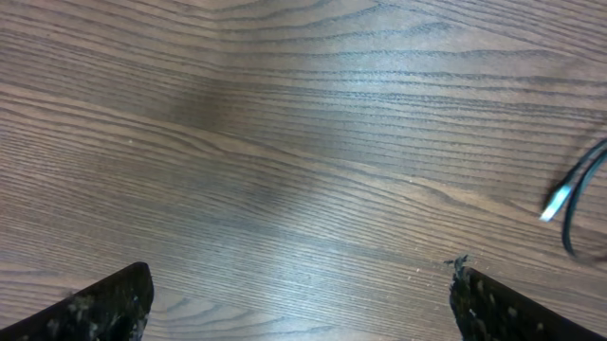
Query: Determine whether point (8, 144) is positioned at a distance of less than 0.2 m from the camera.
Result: No
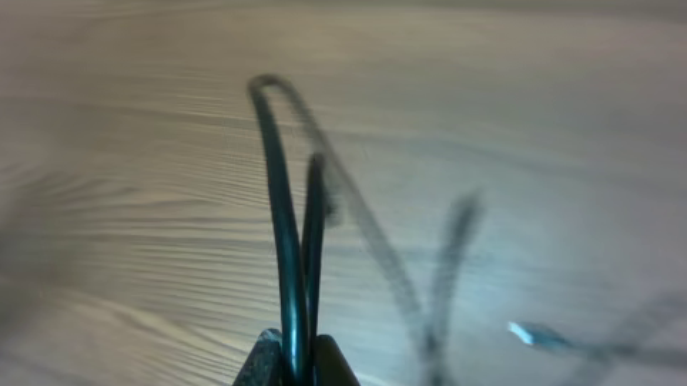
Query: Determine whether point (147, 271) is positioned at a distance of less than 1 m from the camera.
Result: Yes
